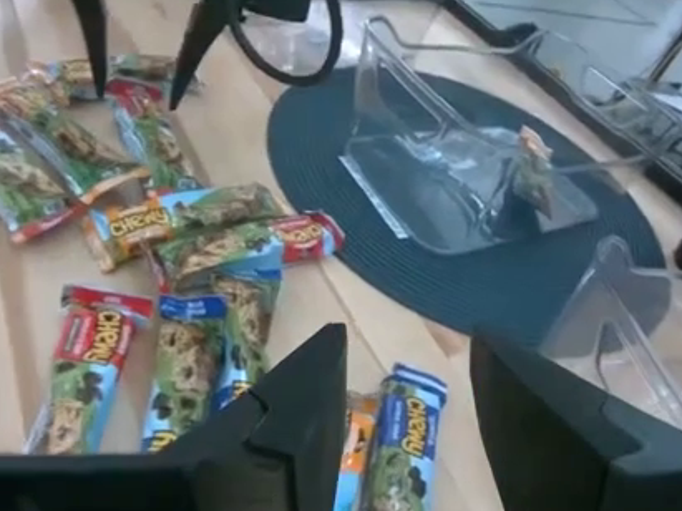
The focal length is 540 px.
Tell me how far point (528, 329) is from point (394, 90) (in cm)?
18.9

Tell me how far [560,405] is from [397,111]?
33.2 centimetres

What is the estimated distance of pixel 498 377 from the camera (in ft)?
0.29

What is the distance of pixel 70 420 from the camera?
223 mm

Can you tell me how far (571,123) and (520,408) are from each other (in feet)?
2.12

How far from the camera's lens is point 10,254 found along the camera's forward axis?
11.76 inches

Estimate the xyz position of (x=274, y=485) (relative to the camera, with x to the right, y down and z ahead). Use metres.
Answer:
(-0.006, 0.023, 0.053)

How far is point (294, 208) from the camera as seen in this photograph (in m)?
0.39

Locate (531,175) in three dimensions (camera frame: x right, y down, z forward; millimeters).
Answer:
(163, -69, 454)

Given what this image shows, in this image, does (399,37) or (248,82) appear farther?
(399,37)

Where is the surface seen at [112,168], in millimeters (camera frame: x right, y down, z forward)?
(-143, -55, 342)

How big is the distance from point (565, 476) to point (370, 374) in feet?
0.81

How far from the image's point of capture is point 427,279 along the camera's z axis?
0.38m

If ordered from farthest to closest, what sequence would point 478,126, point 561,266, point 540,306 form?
point 478,126, point 561,266, point 540,306

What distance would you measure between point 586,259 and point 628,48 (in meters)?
4.23

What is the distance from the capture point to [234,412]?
6.9 centimetres

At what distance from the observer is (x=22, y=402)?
245mm

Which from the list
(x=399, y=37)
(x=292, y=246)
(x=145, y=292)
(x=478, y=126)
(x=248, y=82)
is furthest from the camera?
(x=399, y=37)

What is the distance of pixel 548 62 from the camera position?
2.298ft

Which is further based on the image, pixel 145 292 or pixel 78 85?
pixel 78 85

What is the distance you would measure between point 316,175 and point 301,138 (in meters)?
0.05

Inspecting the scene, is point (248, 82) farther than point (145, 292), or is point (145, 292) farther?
point (248, 82)

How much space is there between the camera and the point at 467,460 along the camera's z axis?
285mm
